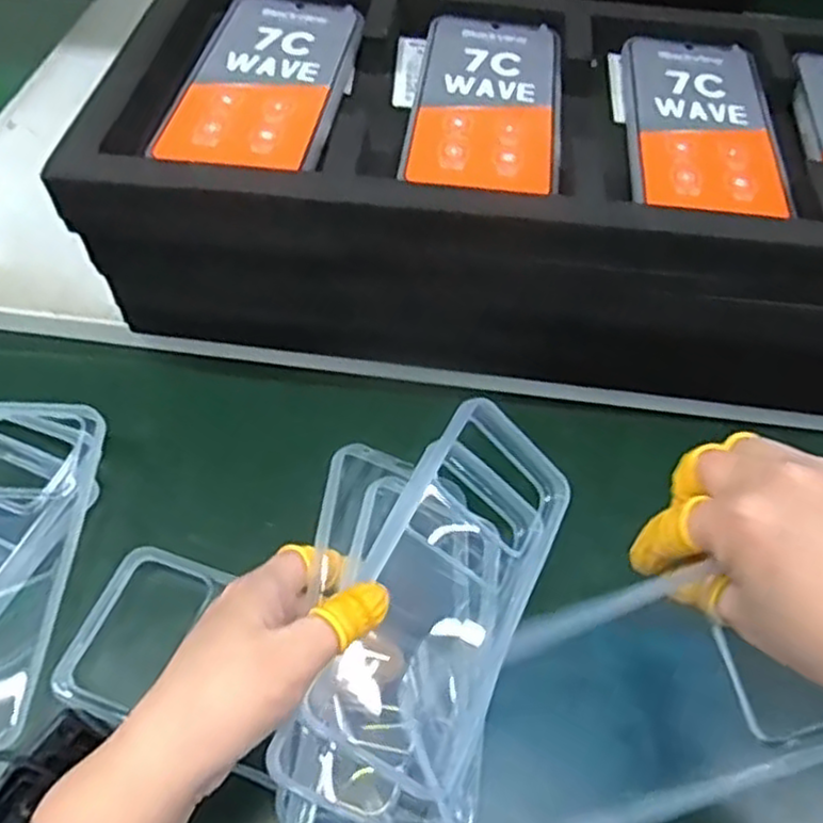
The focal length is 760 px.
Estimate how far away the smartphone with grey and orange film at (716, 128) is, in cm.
41.1
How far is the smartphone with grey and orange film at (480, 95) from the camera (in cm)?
41.0
